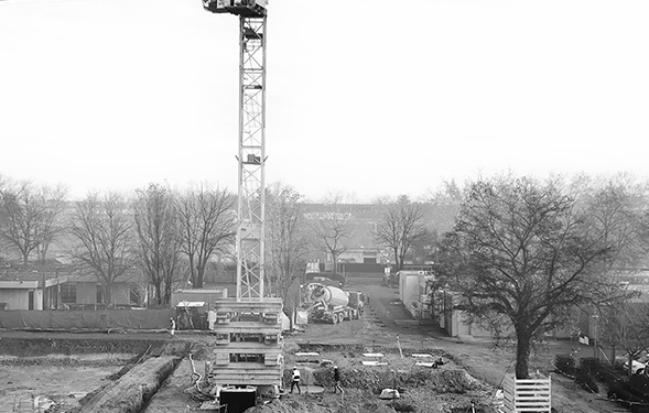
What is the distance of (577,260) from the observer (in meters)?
28.2

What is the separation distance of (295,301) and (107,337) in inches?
532

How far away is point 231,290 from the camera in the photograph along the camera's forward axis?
2560 inches

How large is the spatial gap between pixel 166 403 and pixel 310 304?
1038 inches

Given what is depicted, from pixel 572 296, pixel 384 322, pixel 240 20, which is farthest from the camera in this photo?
pixel 384 322

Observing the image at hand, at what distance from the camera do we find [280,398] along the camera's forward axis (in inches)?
1042

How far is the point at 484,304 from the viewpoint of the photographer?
29.3 m

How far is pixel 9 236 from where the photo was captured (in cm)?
7930

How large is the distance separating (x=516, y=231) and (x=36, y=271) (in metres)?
39.1

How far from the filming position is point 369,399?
27.2 m

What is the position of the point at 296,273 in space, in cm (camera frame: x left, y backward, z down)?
(222, -6216, 541)

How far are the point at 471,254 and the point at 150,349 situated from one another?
64.6 ft

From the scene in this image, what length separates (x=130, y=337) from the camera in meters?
43.3

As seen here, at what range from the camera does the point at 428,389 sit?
99.2 ft

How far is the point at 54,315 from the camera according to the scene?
150 ft

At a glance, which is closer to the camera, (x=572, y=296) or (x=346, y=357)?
(x=572, y=296)

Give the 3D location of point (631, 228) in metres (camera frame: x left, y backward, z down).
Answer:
(-28.98, -73.64, 2.10)

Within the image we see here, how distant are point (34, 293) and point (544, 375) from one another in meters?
33.1

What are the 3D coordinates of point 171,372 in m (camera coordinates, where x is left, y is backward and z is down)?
(7.01, -35.20, 7.62)

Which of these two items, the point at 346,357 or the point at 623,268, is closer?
the point at 346,357

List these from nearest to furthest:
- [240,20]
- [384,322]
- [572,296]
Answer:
[572,296], [240,20], [384,322]

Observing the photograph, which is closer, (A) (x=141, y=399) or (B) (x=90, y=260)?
(A) (x=141, y=399)

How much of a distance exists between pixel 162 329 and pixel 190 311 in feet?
6.56
